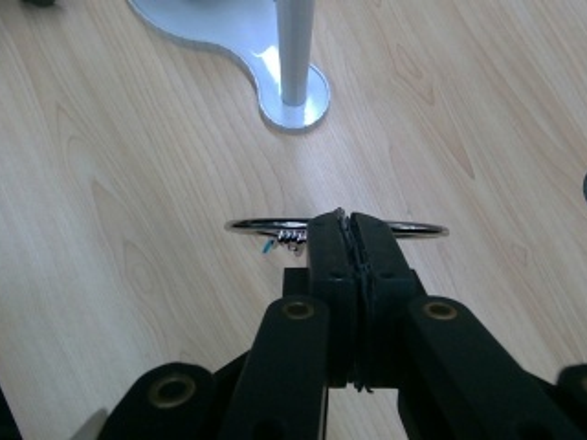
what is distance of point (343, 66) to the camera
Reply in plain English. Point (343, 66) is at a depth of 33.5 cm.
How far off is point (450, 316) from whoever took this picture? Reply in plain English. The camera is separated from point (450, 316) by 6.9 cm.
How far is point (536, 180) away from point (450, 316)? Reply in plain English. Point (450, 316) lies at a distance from point (536, 180) of about 31.8 cm.
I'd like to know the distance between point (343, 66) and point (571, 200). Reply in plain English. The distance of point (343, 66) from point (571, 200) is about 22.4 cm.
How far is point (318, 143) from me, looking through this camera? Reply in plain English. From the viewpoint of this photo, point (318, 143) is 32.9 cm away.
